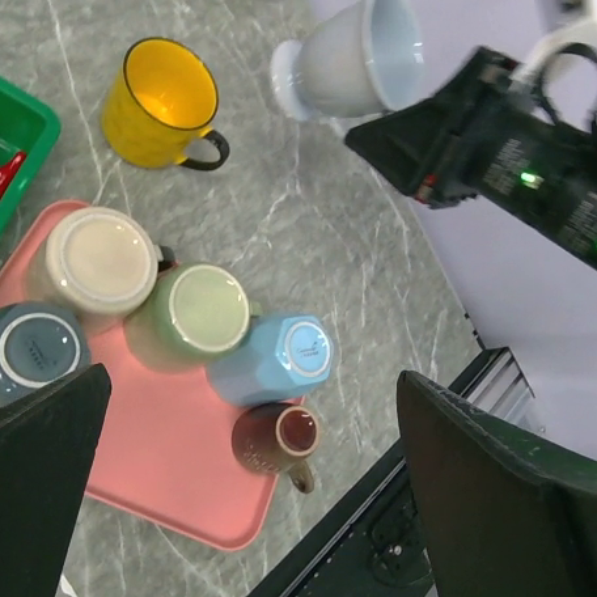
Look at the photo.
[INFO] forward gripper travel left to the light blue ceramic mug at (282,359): 157 millimetres
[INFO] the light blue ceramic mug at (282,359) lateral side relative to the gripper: Right
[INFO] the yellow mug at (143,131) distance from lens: 449 millimetres
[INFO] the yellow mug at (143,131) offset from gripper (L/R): 111 millimetres left
